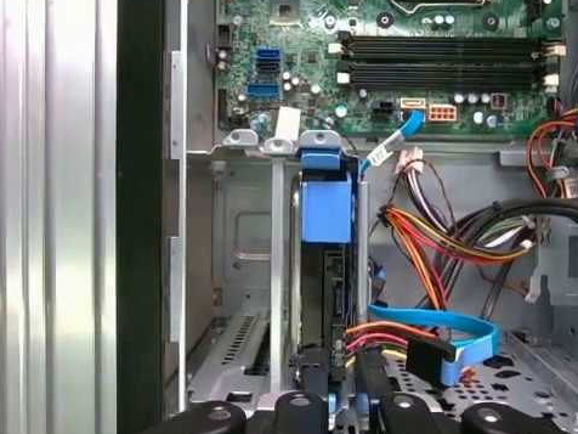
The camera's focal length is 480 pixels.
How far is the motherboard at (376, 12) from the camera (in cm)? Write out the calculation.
Actual size ≈ 24.6 cm
Edge pixels: (219, 12), (561, 12)
Size in the image = 561 - 219 = 342 px
Distance from the camera = focal length × actual size / size in the image = 480 × 24.6 / 342 = 34.5 cm
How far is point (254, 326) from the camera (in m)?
0.325
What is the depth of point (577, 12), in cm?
35.0
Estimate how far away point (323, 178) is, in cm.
21.1
